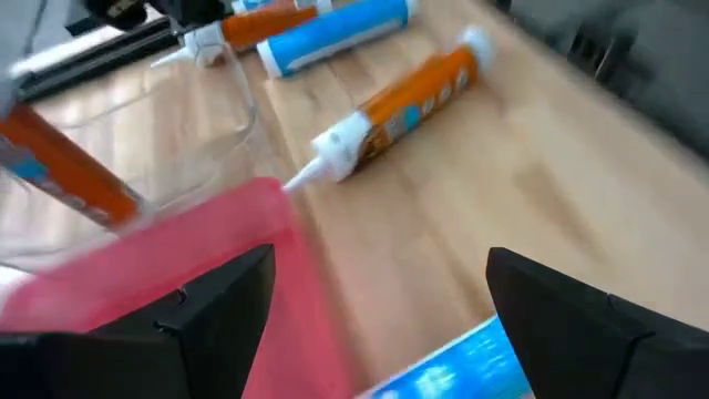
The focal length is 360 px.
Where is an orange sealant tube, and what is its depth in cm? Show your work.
Location: (388, 116)
Opposite edges: (374, 96), (402, 135)
Span in pixels = √((402 − 374)² + (135 − 96)²) = 48 px
Actual span ≈ 5.0 cm
Depth = focal length × actual span / span in pixels = 360 × 5.0 / 48 = 37.5 cm
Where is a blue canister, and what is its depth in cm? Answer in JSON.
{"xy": [370, 18], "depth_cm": 47.6}
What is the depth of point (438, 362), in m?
0.245
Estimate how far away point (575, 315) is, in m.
0.070
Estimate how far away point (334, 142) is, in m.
0.353
